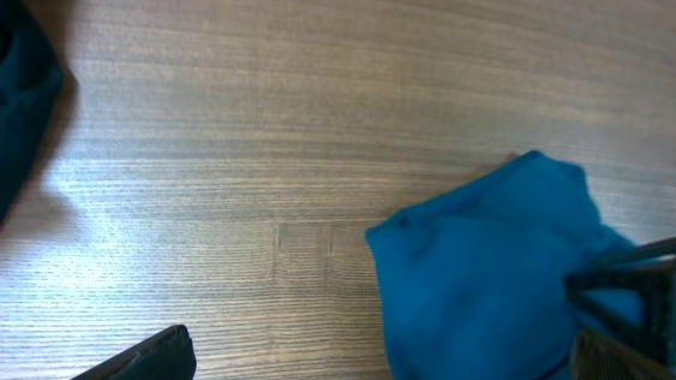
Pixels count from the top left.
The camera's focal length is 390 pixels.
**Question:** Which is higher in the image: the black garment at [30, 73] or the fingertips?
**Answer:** the black garment at [30, 73]

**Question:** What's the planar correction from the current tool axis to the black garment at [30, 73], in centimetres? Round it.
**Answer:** left 21, up 4

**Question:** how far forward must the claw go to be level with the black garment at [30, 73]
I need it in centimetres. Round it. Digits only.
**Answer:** 17

